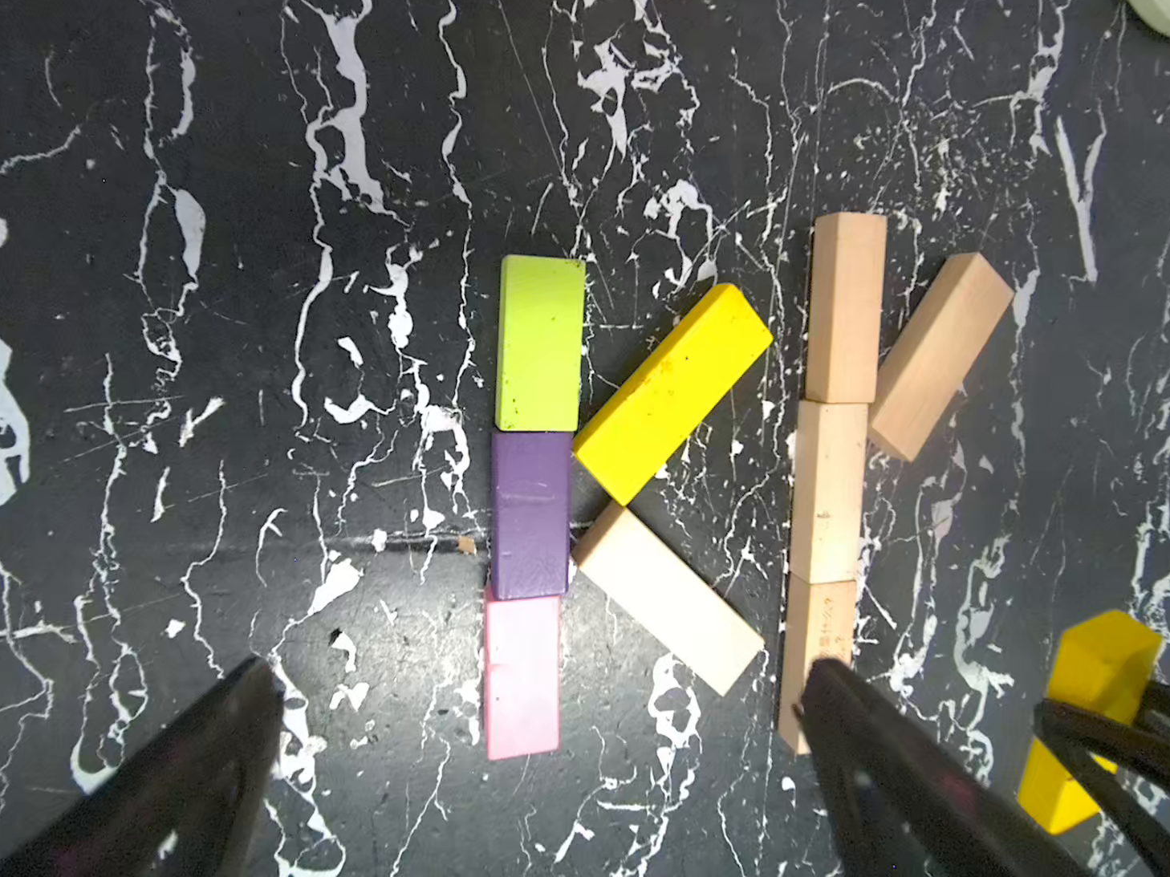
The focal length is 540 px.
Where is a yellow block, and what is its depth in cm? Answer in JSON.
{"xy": [647, 420], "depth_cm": 21.2}
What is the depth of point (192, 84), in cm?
18.0
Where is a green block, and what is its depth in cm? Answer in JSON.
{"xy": [540, 283], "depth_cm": 19.8}
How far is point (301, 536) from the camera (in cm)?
20.1
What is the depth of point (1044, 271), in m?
0.270
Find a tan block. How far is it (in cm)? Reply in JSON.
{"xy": [946, 333], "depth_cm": 24.3}
